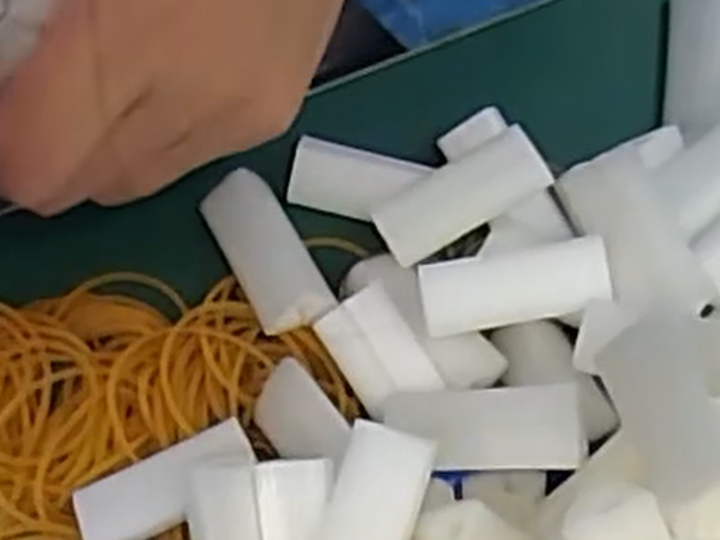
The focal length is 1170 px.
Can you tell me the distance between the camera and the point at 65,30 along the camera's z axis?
0.762 feet

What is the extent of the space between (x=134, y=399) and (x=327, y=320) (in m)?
0.05

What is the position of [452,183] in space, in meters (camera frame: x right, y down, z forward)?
(0.024, -0.023, 0.315)

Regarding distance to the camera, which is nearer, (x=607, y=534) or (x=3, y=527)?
(x=607, y=534)

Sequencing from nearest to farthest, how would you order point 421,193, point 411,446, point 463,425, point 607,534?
point 607,534 → point 411,446 → point 463,425 → point 421,193

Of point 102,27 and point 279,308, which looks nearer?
point 102,27

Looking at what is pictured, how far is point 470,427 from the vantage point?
10.93 inches

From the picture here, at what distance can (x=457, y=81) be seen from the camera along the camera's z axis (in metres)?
0.34

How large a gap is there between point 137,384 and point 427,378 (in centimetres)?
7.4

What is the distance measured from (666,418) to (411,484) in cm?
5.3

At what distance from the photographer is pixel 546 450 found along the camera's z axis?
271 millimetres

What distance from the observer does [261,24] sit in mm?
255

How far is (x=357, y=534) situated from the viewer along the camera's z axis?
0.817 ft

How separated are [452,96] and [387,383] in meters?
0.09

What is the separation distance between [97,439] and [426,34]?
0.669ft

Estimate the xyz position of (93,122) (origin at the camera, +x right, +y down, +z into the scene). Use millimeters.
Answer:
(-54, -30, 234)

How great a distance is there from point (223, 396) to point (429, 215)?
0.07 metres

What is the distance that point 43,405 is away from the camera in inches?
11.69

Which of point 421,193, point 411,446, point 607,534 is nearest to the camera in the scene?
point 607,534

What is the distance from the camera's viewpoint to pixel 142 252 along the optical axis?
1.045 feet

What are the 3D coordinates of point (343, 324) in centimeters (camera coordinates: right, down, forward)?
(-0.4, 1.4, 30.2)

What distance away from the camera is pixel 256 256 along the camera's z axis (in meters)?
0.31

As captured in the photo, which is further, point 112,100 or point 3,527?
point 3,527
